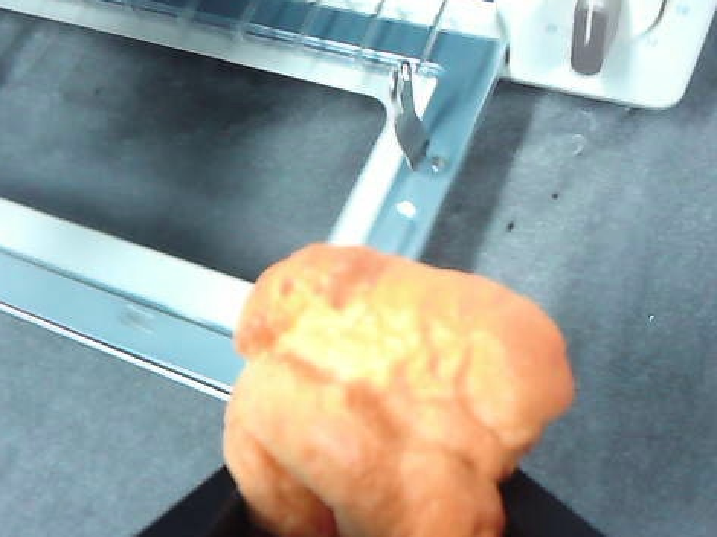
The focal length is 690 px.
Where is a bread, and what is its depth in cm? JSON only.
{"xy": [391, 394], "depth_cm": 9.0}
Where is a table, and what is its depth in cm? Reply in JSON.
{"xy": [688, 321], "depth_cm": 25.4}
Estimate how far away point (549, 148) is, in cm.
28.9
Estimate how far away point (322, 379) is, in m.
0.091
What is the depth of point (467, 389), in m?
0.091
